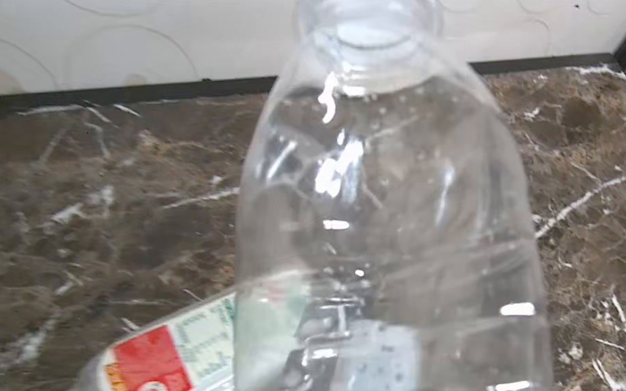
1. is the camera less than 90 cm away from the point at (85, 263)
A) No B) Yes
B
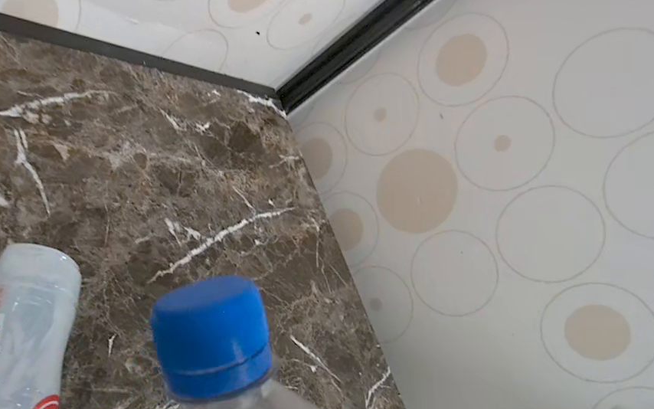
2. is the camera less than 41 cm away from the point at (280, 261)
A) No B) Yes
A
